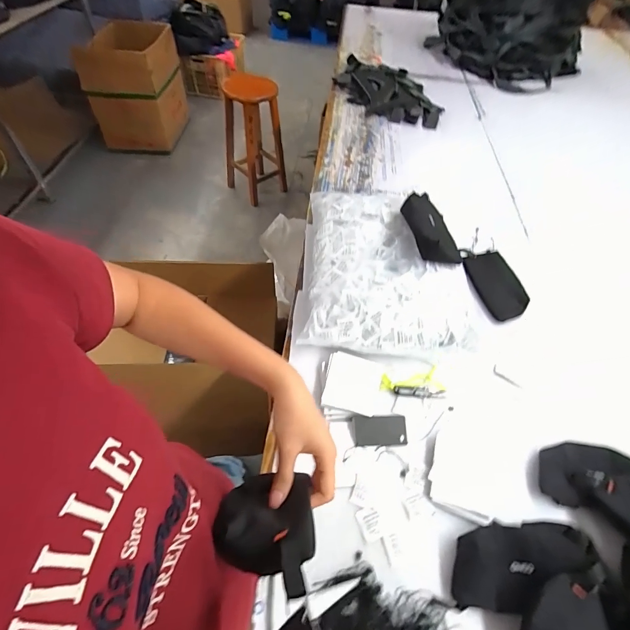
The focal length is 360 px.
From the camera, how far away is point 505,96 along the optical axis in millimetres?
1651

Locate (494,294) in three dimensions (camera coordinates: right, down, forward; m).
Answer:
(0.390, -0.044, 0.772)

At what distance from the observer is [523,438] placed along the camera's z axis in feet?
2.092

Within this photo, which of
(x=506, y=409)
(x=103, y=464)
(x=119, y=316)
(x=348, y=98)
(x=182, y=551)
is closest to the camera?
(x=103, y=464)

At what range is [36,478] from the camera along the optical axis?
6.86 inches

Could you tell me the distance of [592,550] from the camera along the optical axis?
19.81 inches

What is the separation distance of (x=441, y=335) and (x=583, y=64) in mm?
2246

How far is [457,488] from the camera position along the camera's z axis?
559 mm

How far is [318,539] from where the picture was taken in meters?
0.516

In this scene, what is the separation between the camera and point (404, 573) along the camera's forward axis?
19.38 inches

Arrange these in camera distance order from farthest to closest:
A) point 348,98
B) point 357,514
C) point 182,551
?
point 348,98 → point 357,514 → point 182,551

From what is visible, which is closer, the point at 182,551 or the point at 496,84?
the point at 182,551

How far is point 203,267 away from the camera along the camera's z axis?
1.073 m

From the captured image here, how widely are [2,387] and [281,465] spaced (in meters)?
0.255

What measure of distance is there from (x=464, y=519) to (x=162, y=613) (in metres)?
0.445

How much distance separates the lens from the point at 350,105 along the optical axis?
4.785 feet

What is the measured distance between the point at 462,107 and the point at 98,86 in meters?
2.108

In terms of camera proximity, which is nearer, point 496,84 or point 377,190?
point 377,190

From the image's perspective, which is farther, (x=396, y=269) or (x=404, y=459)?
(x=396, y=269)

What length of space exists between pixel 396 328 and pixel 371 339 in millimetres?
51

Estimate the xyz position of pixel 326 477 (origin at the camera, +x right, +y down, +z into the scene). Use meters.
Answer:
(0.012, 0.162, 0.355)

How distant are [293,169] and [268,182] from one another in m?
0.279

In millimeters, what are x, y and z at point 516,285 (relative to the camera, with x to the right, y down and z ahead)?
(438, -64, 772)
